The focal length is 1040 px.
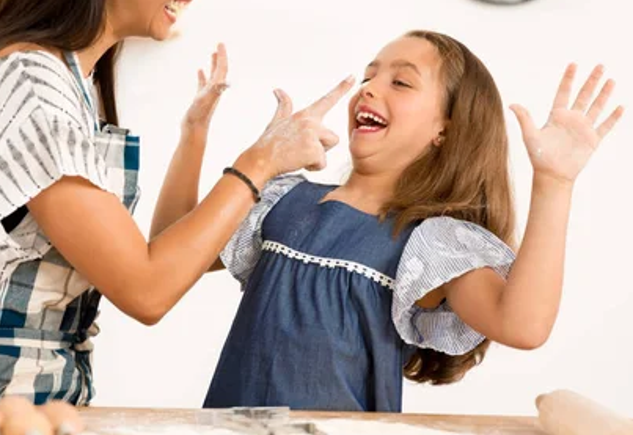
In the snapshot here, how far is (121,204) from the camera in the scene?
121 centimetres

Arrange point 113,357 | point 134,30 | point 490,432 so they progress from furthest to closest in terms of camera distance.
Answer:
point 113,357, point 134,30, point 490,432

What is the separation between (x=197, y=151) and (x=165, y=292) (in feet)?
1.78

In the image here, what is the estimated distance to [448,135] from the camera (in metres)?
1.73

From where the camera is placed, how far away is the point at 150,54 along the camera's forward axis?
9.67 ft

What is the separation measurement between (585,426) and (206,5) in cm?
219

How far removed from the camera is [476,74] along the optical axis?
177 cm

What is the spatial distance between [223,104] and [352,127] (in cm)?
129

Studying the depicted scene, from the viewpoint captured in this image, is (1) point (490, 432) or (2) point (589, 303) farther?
(2) point (589, 303)

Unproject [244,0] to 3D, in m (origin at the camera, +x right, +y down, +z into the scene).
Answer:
(-0.21, -0.63, 2.99)

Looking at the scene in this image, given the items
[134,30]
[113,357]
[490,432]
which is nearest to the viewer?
[490,432]

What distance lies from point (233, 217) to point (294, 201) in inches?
16.3

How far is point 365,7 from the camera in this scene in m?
3.04

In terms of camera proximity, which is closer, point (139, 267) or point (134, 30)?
point (139, 267)

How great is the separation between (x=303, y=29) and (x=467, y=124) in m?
1.37

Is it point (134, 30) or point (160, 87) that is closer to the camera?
point (134, 30)

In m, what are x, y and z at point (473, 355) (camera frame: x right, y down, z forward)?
(0.24, 0.21, 1.60)

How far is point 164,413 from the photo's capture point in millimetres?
1158

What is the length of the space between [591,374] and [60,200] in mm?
2284

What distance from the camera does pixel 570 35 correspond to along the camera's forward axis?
10.2 ft

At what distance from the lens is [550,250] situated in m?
1.31

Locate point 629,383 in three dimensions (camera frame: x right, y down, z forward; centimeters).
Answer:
(92, 49, 313)

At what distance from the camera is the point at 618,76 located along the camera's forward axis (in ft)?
10.2
